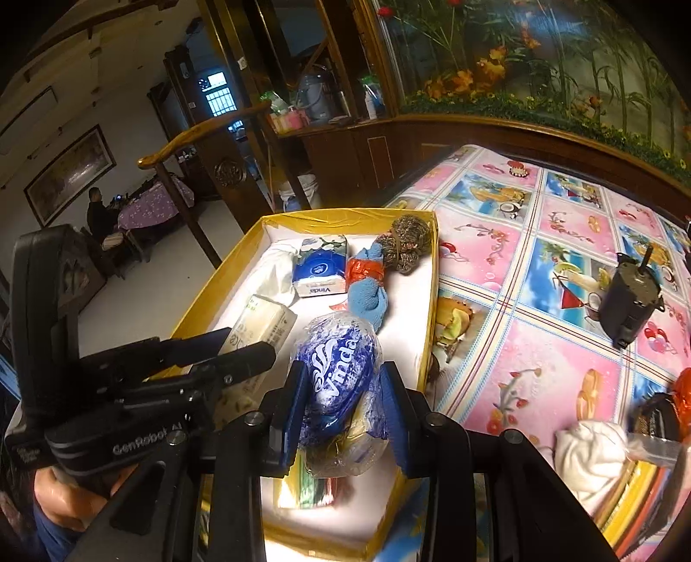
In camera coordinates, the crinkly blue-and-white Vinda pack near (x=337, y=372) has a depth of 4.4in.
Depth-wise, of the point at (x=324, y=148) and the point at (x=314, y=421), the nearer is the point at (x=314, y=421).
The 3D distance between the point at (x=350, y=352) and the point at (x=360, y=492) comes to 4.3in.
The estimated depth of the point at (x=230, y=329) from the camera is 7.4in.
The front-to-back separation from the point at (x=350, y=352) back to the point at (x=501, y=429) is 1.2in.
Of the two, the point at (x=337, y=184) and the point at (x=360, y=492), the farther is the point at (x=337, y=184).
